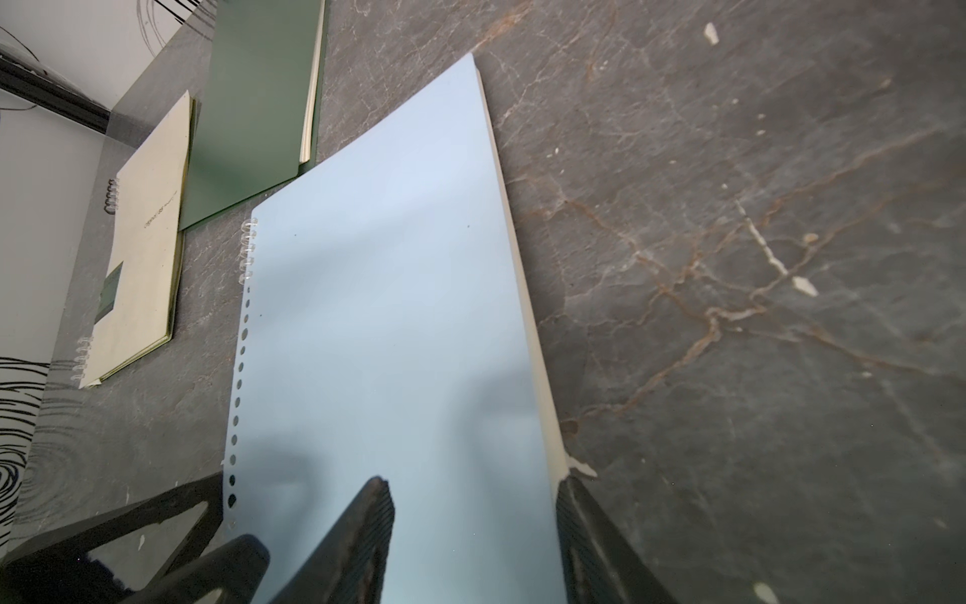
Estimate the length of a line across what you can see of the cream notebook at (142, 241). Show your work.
Real size: about 26.9 cm
Opposite edges: (120, 368), (166, 114)
Apparent size = sqrt((166 - 120)^2 + (368 - 114)^2) = 258 px
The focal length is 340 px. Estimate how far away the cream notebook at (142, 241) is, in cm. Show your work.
Depth = focal length * real size / apparent size = 340 * 26.9 / 258 = 35.4 cm
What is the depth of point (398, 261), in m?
0.165
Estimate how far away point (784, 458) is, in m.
0.091
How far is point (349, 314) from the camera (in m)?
0.175
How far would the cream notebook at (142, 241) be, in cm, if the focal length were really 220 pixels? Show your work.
Depth = focal length * real size / apparent size = 220 * 26.9 / 258 = 22.9 cm
